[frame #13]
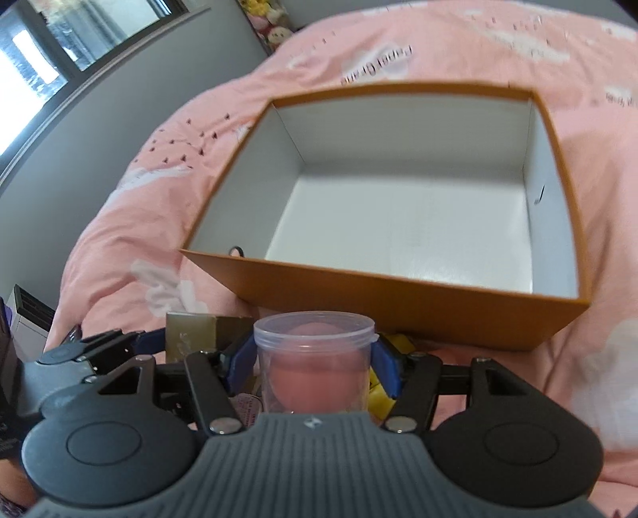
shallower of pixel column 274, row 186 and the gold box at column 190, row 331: The gold box at column 190, row 331
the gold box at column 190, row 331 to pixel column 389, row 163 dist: 295 mm
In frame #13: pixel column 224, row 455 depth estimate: 47 mm
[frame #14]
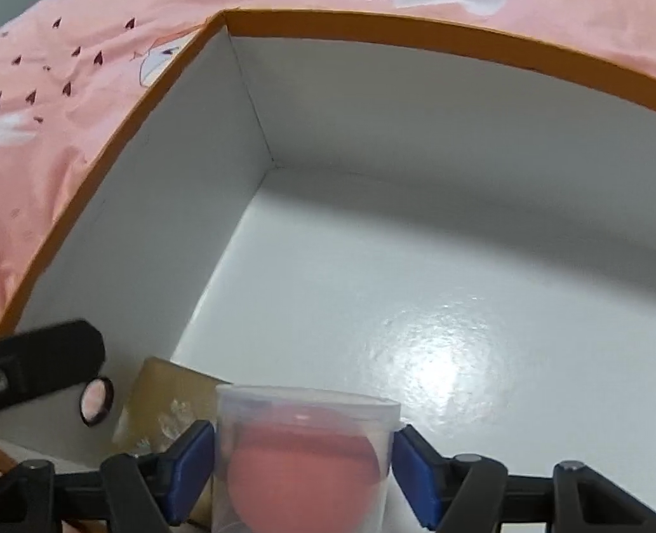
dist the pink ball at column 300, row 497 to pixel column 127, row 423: 108 mm
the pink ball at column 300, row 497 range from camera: 112 mm
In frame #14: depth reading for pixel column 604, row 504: 71 mm
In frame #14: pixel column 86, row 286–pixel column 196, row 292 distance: 87 mm
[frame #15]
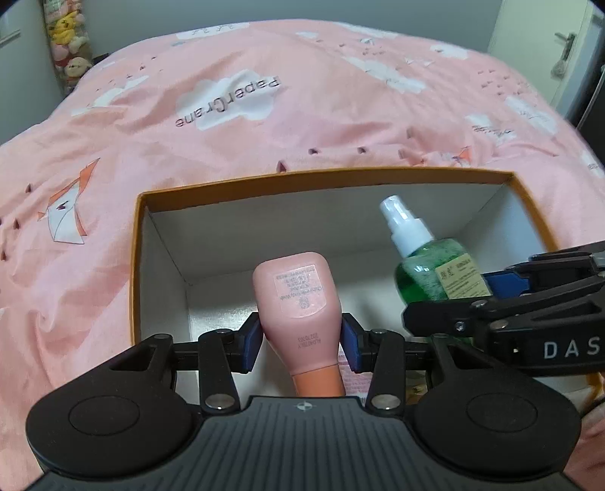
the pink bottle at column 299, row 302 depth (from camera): 131 mm
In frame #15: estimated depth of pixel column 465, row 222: 266 mm
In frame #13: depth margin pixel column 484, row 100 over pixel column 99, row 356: 58 mm
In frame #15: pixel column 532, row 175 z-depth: 256 mm
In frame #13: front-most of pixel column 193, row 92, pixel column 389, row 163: Pixel column 389, row 163
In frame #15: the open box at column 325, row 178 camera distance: 162 mm
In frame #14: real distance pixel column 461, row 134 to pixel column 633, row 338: 140 mm
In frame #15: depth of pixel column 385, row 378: 72 mm
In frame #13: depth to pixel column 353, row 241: 322 mm
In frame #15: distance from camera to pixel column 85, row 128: 321 mm
